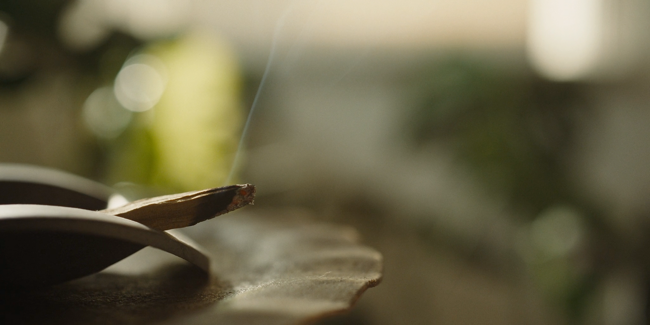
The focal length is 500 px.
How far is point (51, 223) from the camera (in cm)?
16.3
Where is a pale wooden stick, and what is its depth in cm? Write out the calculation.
Pixel: (185, 206)
Opposite edges: (99, 211), (254, 196)
Size in the image = √((254 − 99)² + (211 − 196)²) = 156 px
Physical size ≈ 6.0 cm
Distance = focal length × physical size / size in the image = 500 × 6.0 / 156 = 19.2 cm
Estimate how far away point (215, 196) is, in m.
0.192
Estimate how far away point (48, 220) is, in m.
0.163
